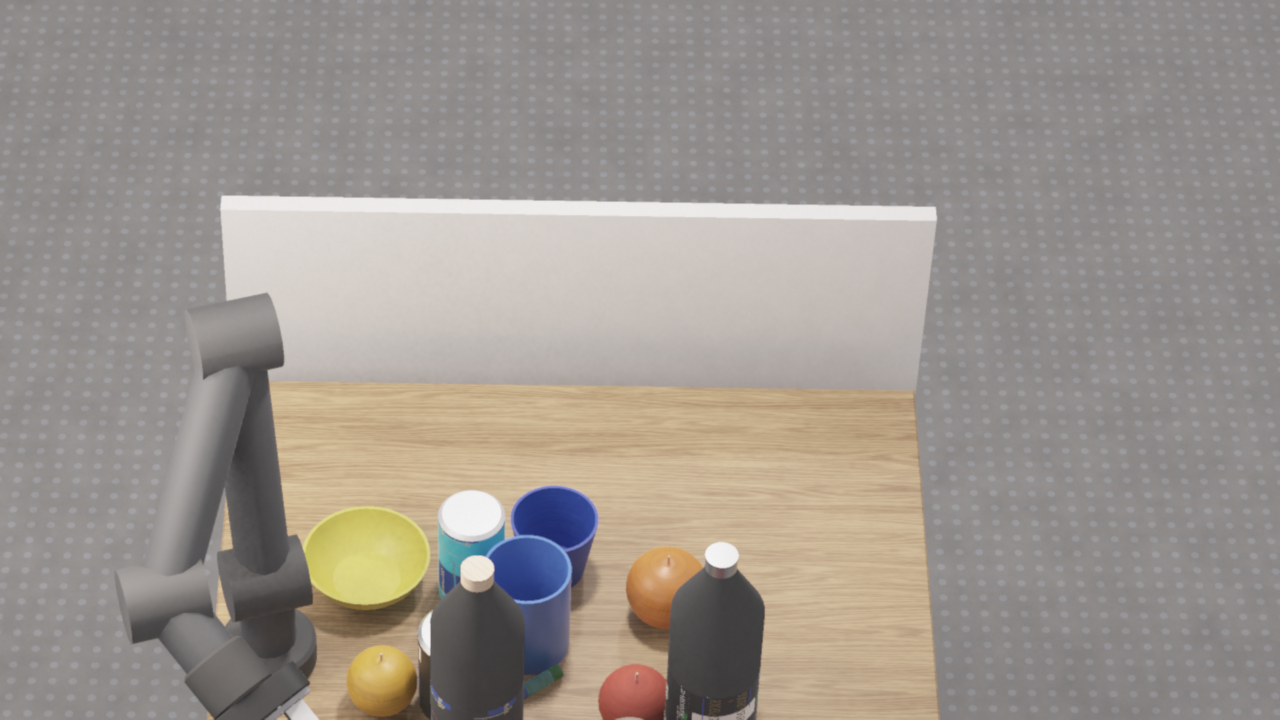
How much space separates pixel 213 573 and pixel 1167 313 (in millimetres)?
1405

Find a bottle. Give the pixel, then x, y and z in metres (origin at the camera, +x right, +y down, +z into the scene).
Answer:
(477, 649), at (-0.149, 0.265, 3.543)

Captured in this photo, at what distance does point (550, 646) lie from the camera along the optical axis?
3812mm

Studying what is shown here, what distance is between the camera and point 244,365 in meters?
3.574

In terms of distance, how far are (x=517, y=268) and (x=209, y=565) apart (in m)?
1.195

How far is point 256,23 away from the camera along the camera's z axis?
582.9 centimetres

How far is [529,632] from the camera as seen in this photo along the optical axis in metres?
3.784

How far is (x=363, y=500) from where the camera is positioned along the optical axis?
3981 mm

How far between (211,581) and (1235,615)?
1348 mm

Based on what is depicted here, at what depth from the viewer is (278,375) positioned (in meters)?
4.172

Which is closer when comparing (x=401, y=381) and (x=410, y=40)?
(x=401, y=381)

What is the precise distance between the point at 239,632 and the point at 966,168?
83.35 inches

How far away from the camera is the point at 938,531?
17.007 feet

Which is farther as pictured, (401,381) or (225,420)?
(401,381)

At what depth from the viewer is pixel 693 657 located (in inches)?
141.27

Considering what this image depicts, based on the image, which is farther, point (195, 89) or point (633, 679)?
point (195, 89)

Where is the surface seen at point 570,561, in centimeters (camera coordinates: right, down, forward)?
(-6.9, 20.1, 386.1)

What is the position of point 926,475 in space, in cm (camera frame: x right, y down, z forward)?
(38.9, 15.7, 525.1)
